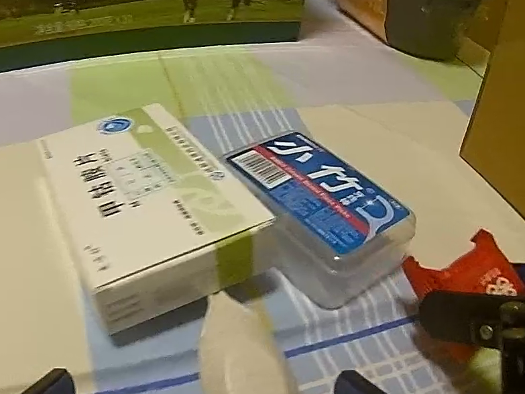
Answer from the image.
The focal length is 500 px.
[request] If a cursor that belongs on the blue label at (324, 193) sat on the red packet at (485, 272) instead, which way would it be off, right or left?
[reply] Right
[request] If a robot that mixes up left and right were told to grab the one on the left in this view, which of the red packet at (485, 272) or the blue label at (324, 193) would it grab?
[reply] The red packet
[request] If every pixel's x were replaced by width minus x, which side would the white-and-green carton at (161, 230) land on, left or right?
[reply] Right
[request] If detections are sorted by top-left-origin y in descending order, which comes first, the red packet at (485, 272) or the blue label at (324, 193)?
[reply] The red packet
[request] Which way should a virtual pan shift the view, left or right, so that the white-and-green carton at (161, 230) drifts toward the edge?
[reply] Right
